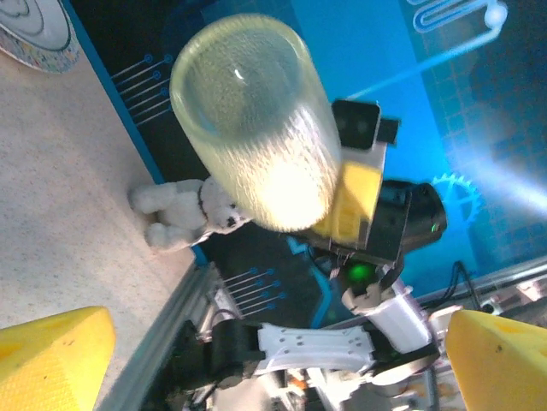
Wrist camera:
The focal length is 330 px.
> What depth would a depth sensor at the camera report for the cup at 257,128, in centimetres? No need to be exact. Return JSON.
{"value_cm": 13}
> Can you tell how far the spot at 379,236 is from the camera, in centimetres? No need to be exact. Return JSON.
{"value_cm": 26}
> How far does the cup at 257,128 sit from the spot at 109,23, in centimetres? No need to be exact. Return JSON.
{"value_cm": 74}
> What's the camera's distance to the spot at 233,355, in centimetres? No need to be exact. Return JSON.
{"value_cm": 48}
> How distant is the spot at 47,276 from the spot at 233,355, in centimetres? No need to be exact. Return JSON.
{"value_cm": 26}
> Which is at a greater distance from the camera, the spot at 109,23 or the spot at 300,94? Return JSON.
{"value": "spot at 109,23"}
